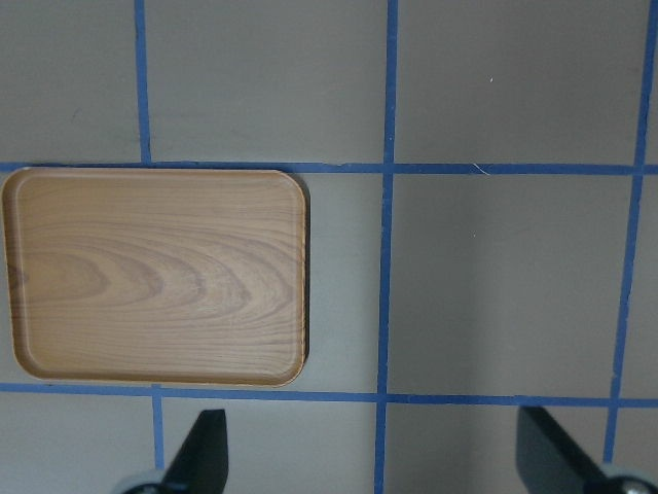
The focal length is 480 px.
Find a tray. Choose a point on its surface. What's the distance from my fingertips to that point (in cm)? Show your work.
Where the fingertips would meet: at (368, 420), depth: about 16.0 cm
Tray: at (151, 275), depth: about 49.4 cm
Ahead = object depth - fingertip depth = 49.4 - 16.0 = 33.4 cm
Right of the fingertips: about -19.9 cm
Down from the fingertips: about -3.0 cm
Straight-line distance = sqrt(ahead^2 + right^2 + down^2) = sqrt(33.4^2 + (-19.9)^2 + (-3.0)^2) = 39.0 cm
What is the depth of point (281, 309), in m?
0.494
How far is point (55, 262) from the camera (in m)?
0.496
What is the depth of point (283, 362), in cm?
50.3
